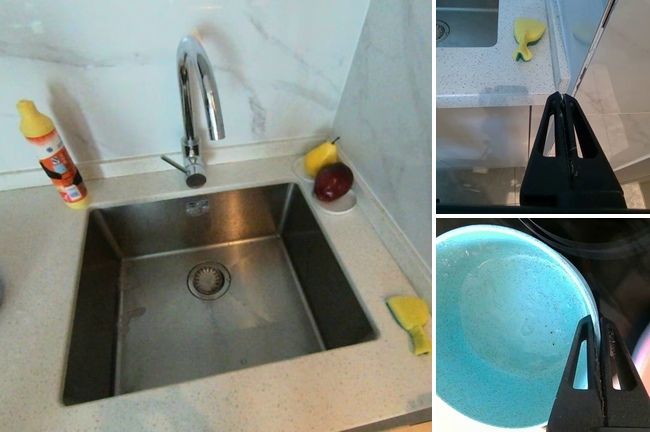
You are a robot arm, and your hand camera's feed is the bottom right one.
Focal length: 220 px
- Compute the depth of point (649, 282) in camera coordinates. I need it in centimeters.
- 20.3cm.
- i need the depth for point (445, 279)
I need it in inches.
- 7.1in.
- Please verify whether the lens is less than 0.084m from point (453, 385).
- No.
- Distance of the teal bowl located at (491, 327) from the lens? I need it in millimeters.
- 205mm.
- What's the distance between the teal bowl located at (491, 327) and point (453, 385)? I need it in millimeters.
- 57mm.
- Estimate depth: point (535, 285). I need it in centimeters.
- 18.5cm.
